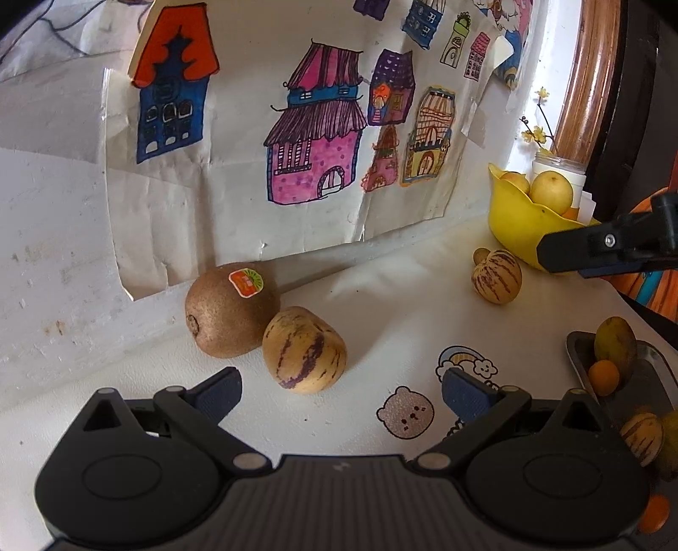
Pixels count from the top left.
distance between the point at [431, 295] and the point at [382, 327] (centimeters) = 7.6
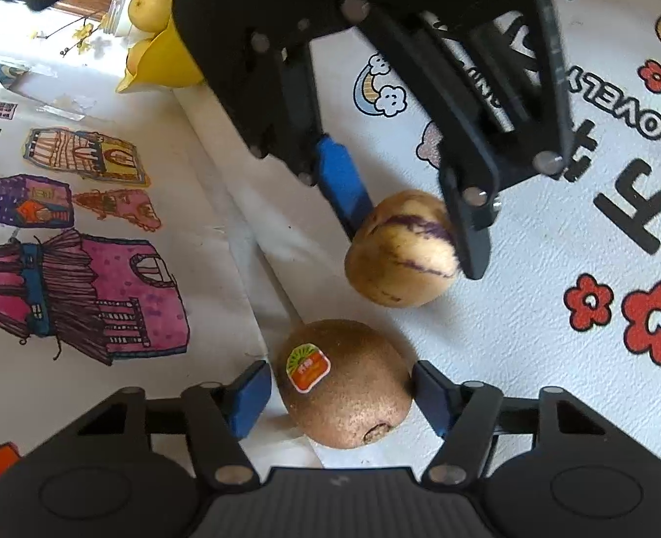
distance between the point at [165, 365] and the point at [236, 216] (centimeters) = 16.0
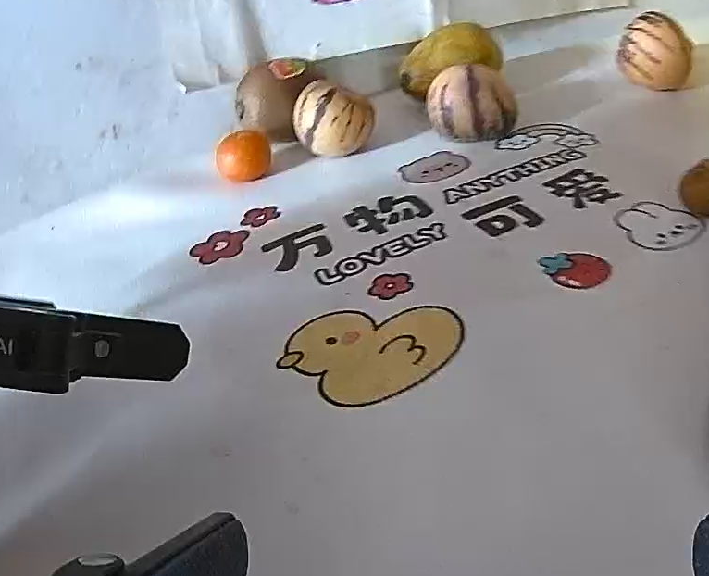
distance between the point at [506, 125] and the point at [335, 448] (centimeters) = 23.8
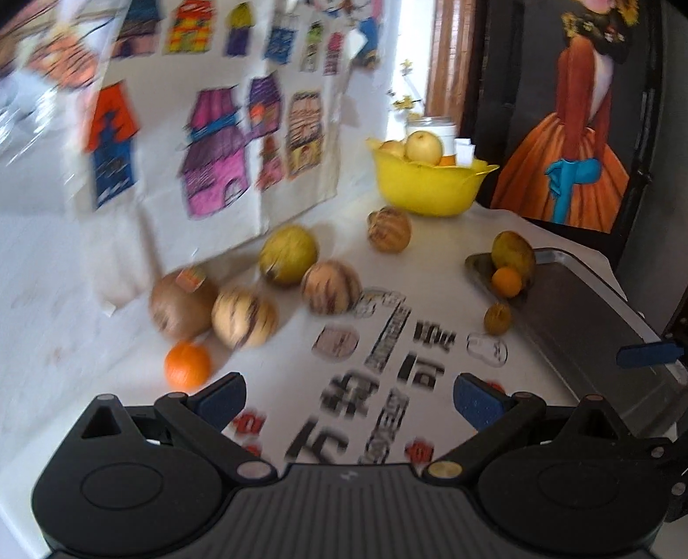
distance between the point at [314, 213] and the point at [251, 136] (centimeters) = 18.0
